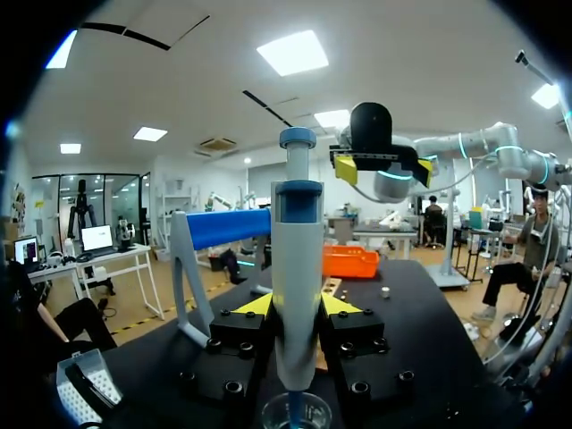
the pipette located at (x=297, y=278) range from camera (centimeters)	8.8
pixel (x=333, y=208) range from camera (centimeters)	546.9
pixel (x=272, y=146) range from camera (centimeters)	430.7
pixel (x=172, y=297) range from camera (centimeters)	190.8
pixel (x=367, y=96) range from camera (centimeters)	219.0
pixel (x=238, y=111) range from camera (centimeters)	257.9
